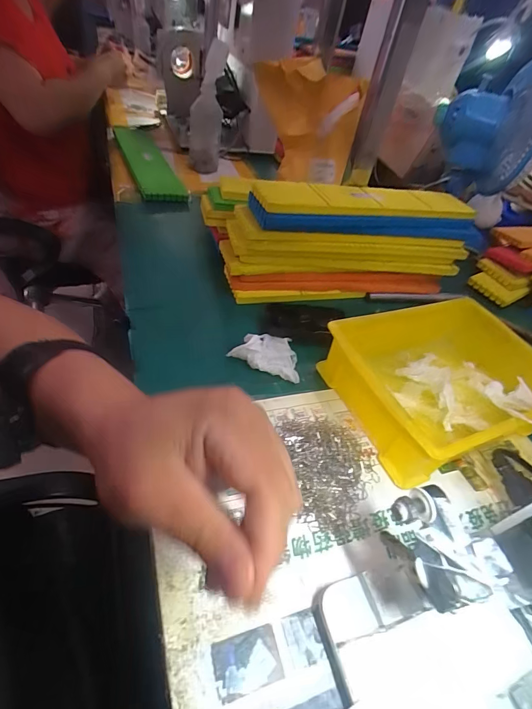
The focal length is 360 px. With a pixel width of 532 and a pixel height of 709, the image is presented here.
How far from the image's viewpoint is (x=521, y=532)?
24.5cm

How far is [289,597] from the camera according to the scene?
278 mm

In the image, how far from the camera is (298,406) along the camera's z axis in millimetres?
407

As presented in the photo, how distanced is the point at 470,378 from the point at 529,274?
1.149 ft

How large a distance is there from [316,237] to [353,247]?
0.203 ft

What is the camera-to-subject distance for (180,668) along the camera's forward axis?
23.7 cm

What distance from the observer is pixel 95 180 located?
0.854 metres

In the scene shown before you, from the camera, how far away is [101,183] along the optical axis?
85.7cm

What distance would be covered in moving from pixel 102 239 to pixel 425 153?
800mm

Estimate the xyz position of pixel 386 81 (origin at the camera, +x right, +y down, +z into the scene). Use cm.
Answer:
(15.8, -35.9, 48.0)

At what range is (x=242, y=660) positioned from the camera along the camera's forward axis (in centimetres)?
24.6

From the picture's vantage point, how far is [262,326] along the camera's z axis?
46.5 centimetres

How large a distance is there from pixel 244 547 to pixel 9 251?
1.067 m

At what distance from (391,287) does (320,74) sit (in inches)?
14.34

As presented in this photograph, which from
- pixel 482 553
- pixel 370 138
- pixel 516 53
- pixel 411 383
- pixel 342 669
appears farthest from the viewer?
pixel 516 53

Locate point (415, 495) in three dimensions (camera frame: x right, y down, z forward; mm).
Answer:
(89, 84, 217)

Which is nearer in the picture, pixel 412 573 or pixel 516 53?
pixel 412 573

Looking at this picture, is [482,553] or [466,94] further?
[466,94]

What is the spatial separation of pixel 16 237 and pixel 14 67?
36.0 centimetres

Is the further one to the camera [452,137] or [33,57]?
[33,57]

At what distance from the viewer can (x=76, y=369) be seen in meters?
0.243

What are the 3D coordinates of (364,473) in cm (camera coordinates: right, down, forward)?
(9.7, 11.7, 35.9)

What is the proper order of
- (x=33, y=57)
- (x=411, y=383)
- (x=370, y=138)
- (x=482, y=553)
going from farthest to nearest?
(x=33, y=57)
(x=370, y=138)
(x=411, y=383)
(x=482, y=553)
